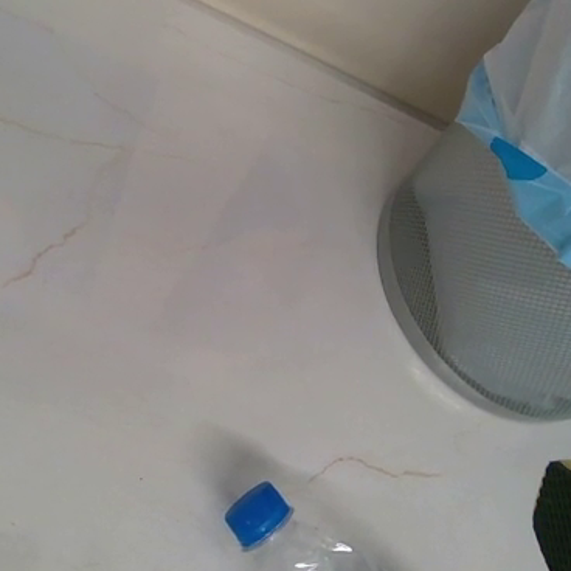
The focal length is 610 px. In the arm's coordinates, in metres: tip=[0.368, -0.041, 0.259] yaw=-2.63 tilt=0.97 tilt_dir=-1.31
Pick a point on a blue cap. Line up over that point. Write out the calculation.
Blue cap: at (259, 514)
Where the gripper would land: (66, 553)
Offset right in the picture ≈ 0.084 m
Offset up in the picture ≈ 0.016 m
Picture right, in the arm's axes = (cos(yaw), sin(yaw)) = (cos(-2.63), sin(-2.63)) = (-0.872, -0.490)
Picture up, in the arm's axes = (-sin(yaw), cos(yaw)) = (0.490, -0.872)
Move = offset right × picture right + offset up × picture up = 0.084 × (-0.872, -0.490) + 0.016 × (0.490, -0.872) = (-0.065, -0.055) m
Target = tip + move = (0.368, -0.041) + (-0.065, -0.055) = (0.303, -0.096) m
Length of the move = √((-0.065)² + (-0.055)²) = 0.085 m
Lined up already (within 0.02 m)? 0.085 ≥ 0.02, so no
